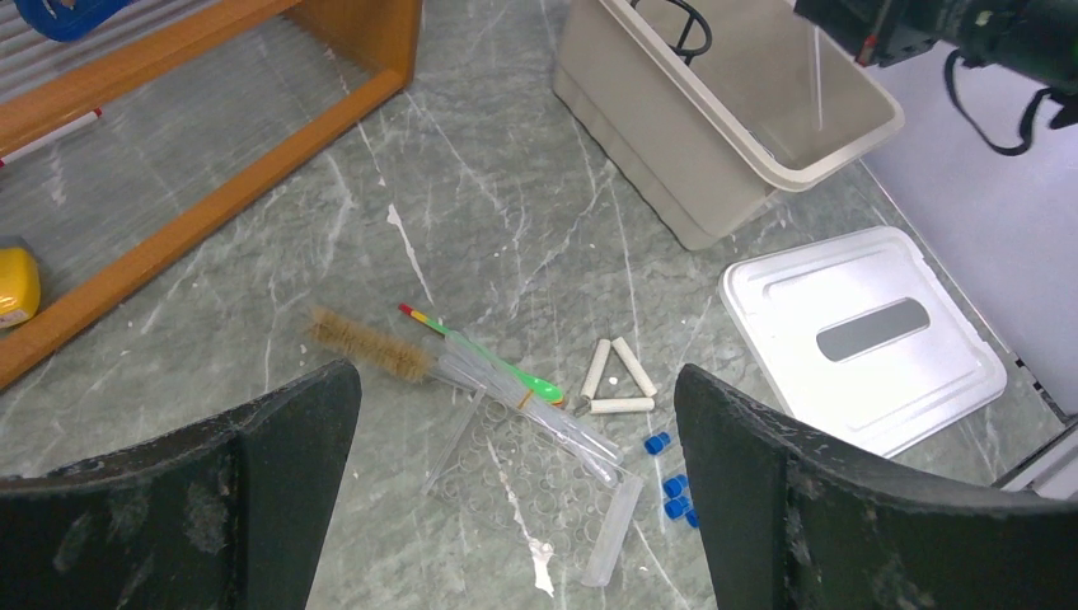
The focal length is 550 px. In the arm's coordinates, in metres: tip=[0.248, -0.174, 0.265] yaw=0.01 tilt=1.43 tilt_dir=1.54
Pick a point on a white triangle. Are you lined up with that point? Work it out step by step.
White triangle: at (615, 381)
Spot straight below the gripper: (413, 522)
Offset right in the picture ~ 0.149 m
Offset up in the picture ~ 0.119 m
Picture right, in the arm's axes = (cos(yaw), sin(yaw)) = (cos(0.01), sin(0.01)) = (1.000, 0.010)
Picture up, in the arm's axes = (-sin(yaw), cos(yaw)) = (-0.010, 1.000)
Move = offset right * picture right + offset up * picture up = 0.149 * (1.000, 0.010) + 0.119 * (-0.010, 1.000) = (0.148, 0.120) m
New position = tip + move = (0.248, -0.174) + (0.148, 0.120) = (0.396, -0.054) m
Length of the move = sqrt(0.148**2 + 0.120**2) = 0.191 m
Lined up (within 0.02 m)? 0.191 >= 0.02, so no
